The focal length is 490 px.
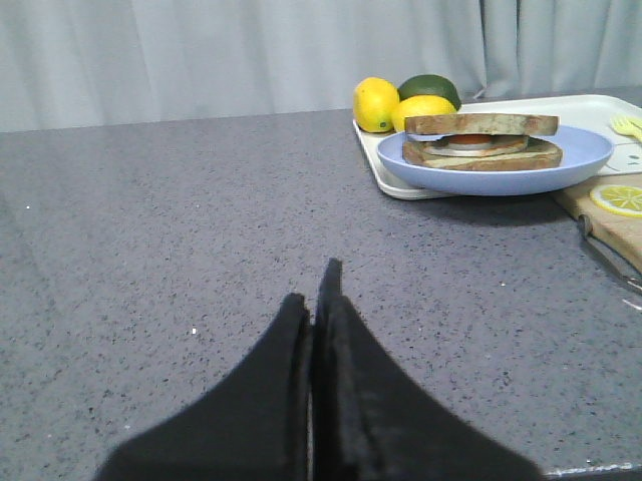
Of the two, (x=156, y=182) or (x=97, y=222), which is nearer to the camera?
(x=97, y=222)

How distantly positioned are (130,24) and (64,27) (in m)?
0.092

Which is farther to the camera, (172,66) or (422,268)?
(172,66)

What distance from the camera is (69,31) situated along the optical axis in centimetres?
70.6

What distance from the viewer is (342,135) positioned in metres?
0.682

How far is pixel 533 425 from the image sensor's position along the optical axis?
0.259 metres

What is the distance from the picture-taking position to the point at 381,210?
0.479 metres

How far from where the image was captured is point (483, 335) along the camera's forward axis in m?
0.320

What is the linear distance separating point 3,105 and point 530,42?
809 millimetres

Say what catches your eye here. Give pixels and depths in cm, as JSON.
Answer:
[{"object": "light-blue plate", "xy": [562, 170], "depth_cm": 39.9}, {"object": "bread", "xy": [482, 124], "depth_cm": 45.7}]

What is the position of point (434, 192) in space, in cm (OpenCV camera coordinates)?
(11.1, -2.5, 48.2)

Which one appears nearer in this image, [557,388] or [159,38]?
[557,388]

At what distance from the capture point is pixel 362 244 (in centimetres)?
42.8

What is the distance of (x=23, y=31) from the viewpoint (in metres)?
0.702

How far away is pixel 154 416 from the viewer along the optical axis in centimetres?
28.0

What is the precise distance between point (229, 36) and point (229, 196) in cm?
31.8

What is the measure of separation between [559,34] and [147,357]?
0.748 meters

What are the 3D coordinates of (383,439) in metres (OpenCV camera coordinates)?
(0.008, 0.028, 0.063)
